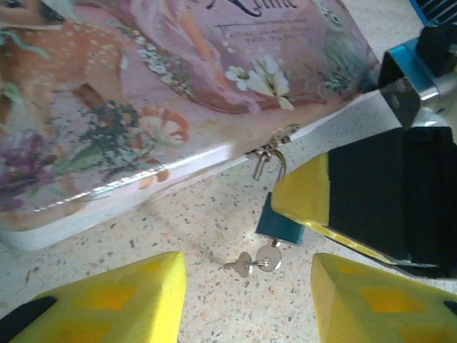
Laterally, the pink tin at (152, 88) lies away from the gripper tips by four centimetres to the left.
Counting only the direction the gripper points, the pink tin at (152, 88) is ahead of the jaw tips by four centimetres.
The forward offset of the padlock at (279, 228) from the gripper's fingertips along the gripper's pointing direction is five centimetres.
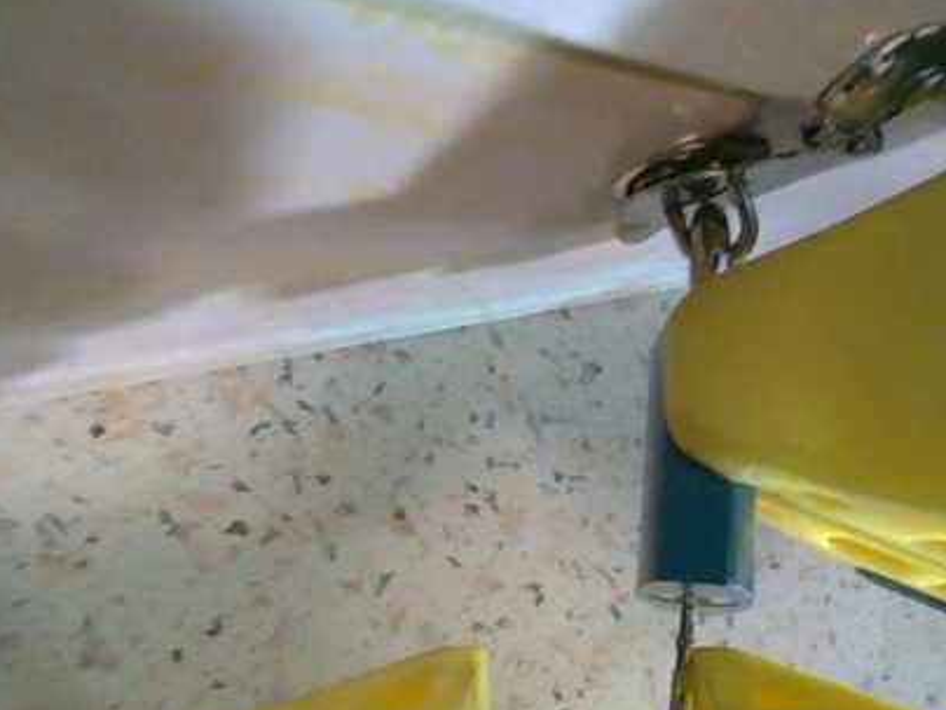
Laterally, the padlock at (696, 514) lies away from the gripper tips by one centimetre to the right.
